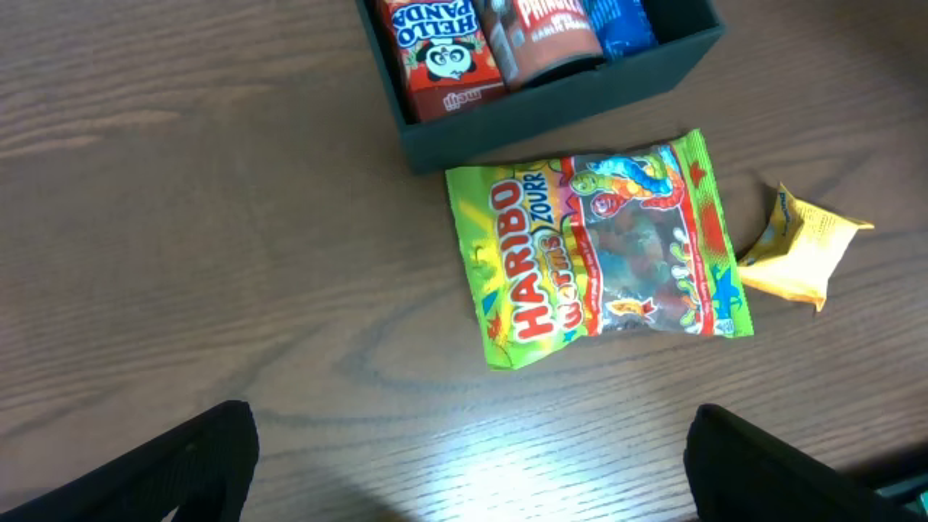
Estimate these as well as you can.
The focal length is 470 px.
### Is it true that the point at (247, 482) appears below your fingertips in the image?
yes

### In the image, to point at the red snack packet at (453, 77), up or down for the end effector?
up

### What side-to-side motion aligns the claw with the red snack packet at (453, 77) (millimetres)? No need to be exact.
left 10

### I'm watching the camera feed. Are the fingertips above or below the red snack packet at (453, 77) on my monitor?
below

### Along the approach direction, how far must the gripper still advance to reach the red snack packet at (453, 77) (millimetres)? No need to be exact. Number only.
246

